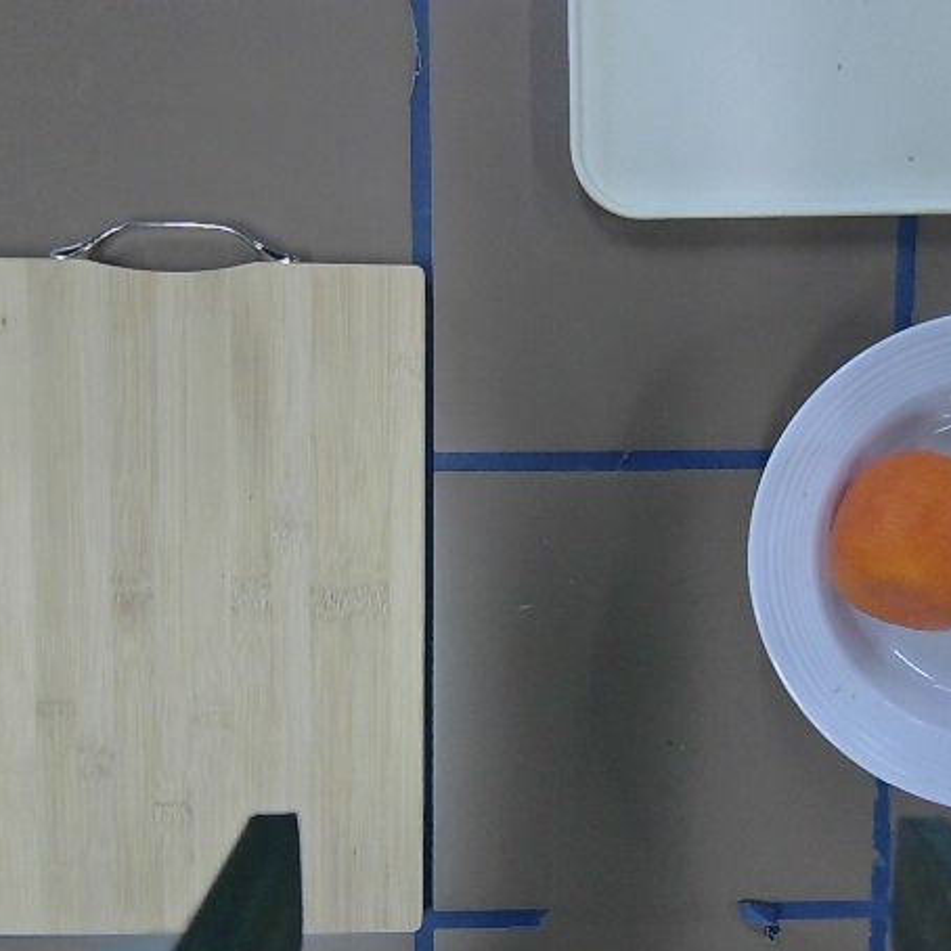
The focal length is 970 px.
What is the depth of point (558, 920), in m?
0.506
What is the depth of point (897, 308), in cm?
48.8
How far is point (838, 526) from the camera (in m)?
0.461
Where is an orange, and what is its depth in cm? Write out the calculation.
Location: (918, 535)
Edges: (892, 621), (946, 458)
Apparent size = √((946 − 892)² + (621 − 458)²) = 172 px
Real size ≈ 8.0 cm
Distance from the camera = focal length × real size ÷ apparent size = 970 × 8.0 ÷ 172 = 45.1 cm
